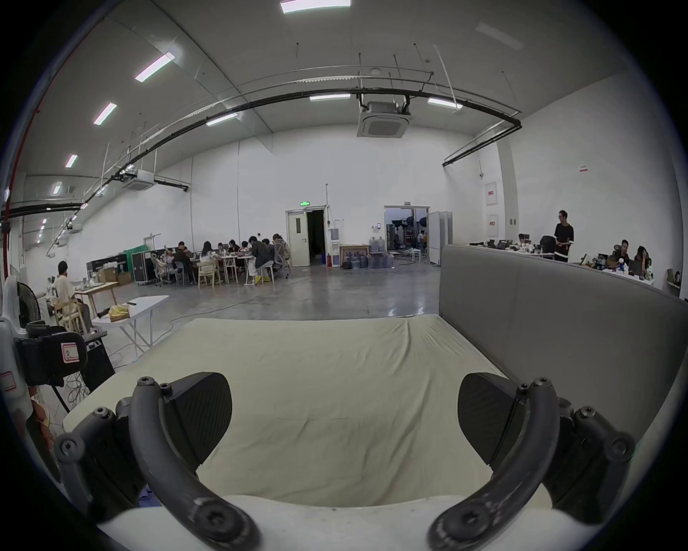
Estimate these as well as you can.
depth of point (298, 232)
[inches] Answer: 275.8 in
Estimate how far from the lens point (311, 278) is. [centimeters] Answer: 532.1 cm
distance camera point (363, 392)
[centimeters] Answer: 69.5 cm
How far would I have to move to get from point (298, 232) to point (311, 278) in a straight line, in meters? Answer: 2.448 m
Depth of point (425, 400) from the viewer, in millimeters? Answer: 608 mm
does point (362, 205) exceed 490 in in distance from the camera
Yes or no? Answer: no
